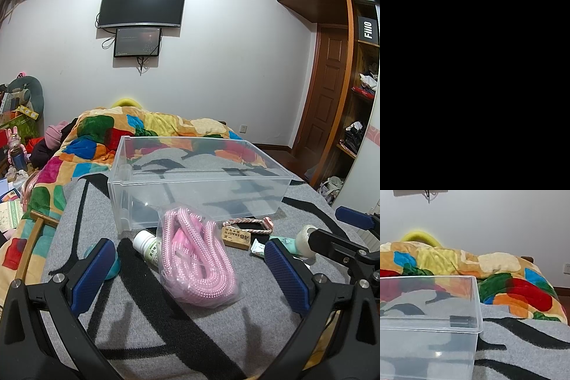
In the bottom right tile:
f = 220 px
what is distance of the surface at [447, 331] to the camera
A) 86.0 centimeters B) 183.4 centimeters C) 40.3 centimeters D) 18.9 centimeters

D)

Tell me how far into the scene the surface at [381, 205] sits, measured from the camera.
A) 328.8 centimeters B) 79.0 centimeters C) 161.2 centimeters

C)

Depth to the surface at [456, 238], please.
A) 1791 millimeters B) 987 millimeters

A)

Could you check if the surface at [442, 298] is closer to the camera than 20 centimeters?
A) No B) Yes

A)

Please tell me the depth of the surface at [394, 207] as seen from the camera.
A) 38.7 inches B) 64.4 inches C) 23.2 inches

B)

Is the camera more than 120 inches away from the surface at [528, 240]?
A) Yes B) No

B)

